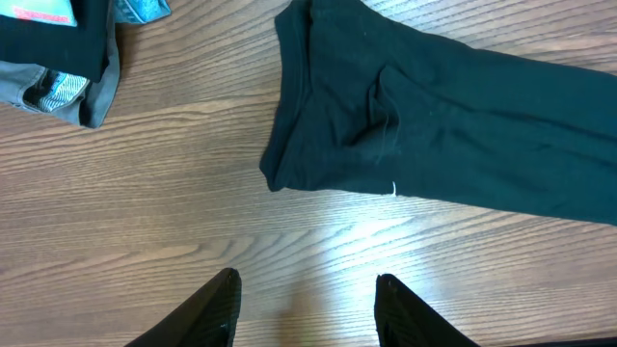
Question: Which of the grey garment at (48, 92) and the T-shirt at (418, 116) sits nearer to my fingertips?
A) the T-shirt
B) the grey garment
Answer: A

